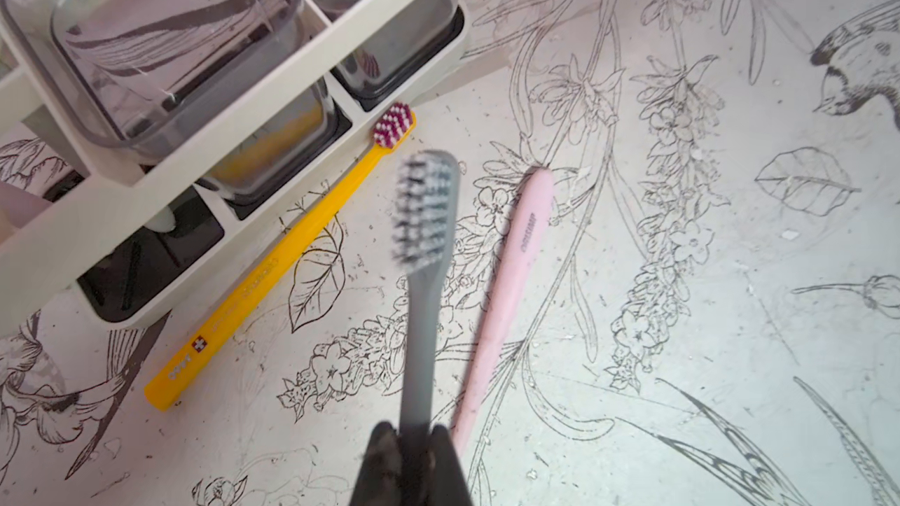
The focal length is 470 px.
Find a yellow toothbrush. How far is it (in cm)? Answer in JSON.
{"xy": [272, 269], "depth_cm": 23.2}
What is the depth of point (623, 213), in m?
0.237
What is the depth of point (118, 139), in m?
0.137
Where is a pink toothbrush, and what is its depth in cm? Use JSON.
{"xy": [505, 298], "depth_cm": 22.5}
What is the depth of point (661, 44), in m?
0.257
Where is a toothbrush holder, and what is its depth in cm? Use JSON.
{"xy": [214, 152], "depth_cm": 15.4}
